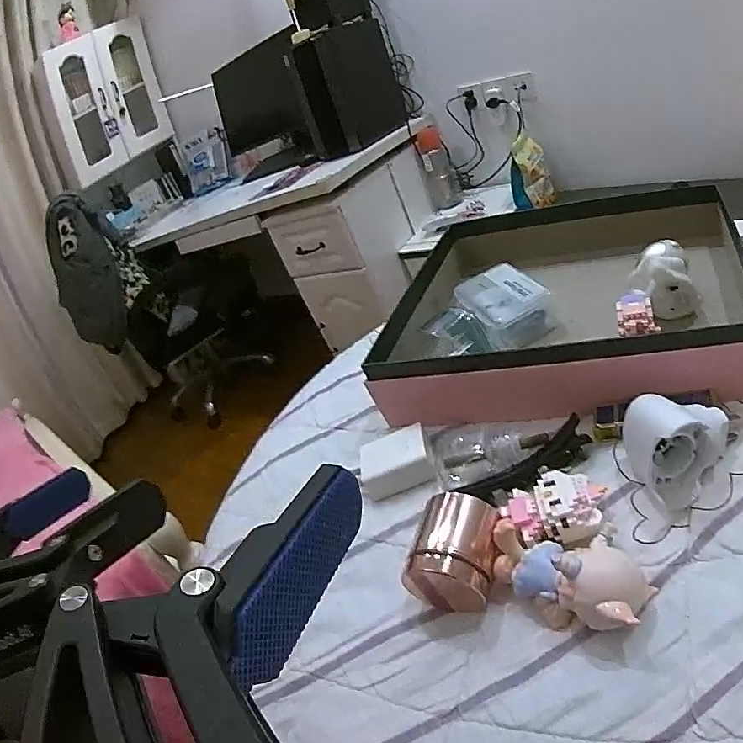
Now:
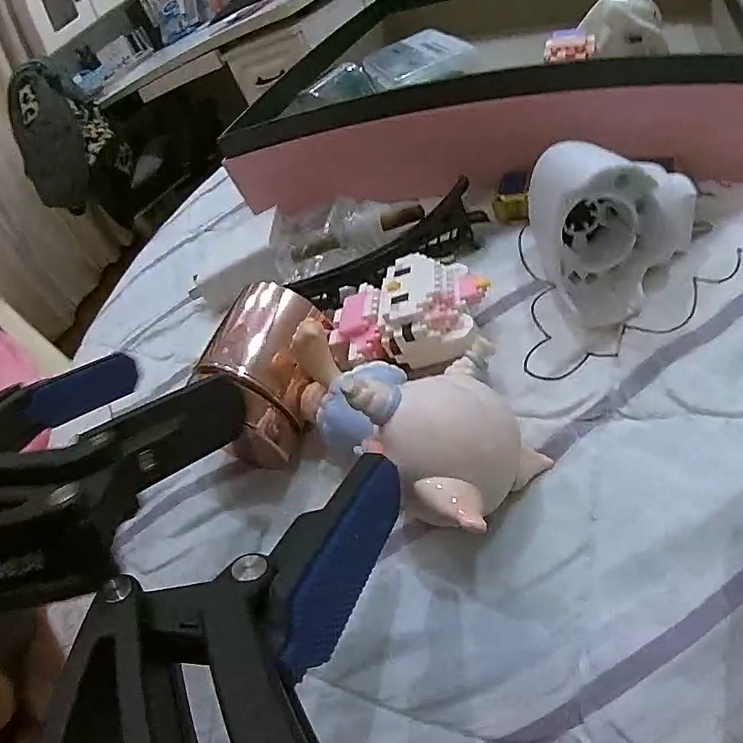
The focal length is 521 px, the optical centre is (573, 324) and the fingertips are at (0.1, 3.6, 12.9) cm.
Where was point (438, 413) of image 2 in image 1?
[606, 569]
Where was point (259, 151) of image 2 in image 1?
[396, 379]
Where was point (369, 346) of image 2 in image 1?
[536, 531]
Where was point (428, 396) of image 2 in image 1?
[598, 561]
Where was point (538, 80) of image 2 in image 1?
[618, 347]
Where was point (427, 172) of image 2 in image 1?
[539, 404]
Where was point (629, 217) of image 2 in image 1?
[690, 442]
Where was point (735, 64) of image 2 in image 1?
out of view
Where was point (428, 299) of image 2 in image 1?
[575, 502]
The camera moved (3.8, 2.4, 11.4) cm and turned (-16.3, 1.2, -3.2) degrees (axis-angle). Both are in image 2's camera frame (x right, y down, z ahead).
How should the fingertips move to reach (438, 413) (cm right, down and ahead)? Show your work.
In image 1: (606, 569)
Lens distortion: significant, but it mostly cancels in the depth
With the camera's turn undone = (606, 569) rotated by (16.3, -1.2, 3.2) degrees = (584, 406)
Disparity in x = 584 - 438 = 146 px
Pixels from centre = 584 - 573 = 11 px
Depth = (focal length × move right - pixels from centre × move ahead) / disparity = (521 × 3.8 - 11 × 11.4) / 146 = (1979.8 - 125.4) / 146 = 1854.4 / 146 = 12.7 cm
Right of the camera = (x - centre x) × depth / focal length = (438 - 573) × 12.7 / 521 = -3.3 cm
Down from the camera = (y - centre y) × depth / focal length = (413 - 324) × 12.7 / 521 = 2.2 cm
Offset = (right, down, depth) - fingertips = (-3.3, 2.2, 12.7) - (0.1, 3.6, 12.9) = (-3.4, -1.4, -0.2) cm
If I closed now, would that point be between the fingertips? maybe
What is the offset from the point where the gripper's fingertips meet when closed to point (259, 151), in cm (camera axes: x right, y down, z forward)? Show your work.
In image 1: (396, 379)
Lens distortion: too large to triangulate
Depth by eye ≈ 22.4 cm
Right of the camera ≈ -16.3 cm
Down from the camera ≈ -9.0 cm
Offset = (right, down, depth) - fingertips = (-16.3, -9.0, 22.4) - (0.1, 3.6, 12.9) = (-16.4, -12.6, 9.5) cm
If I closed now, would that point be between the fingertips? no
